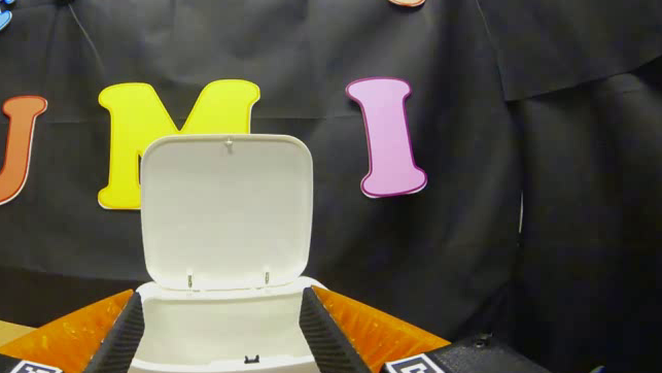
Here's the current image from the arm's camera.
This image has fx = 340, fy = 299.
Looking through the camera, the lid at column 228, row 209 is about 29.8 centimetres away.
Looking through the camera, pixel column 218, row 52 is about 59.3 centimetres away.
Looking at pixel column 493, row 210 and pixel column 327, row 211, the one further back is pixel column 493, row 210.
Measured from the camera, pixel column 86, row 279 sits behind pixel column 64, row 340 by 39.5 centimetres.
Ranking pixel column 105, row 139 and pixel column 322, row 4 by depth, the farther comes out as pixel column 322, row 4.
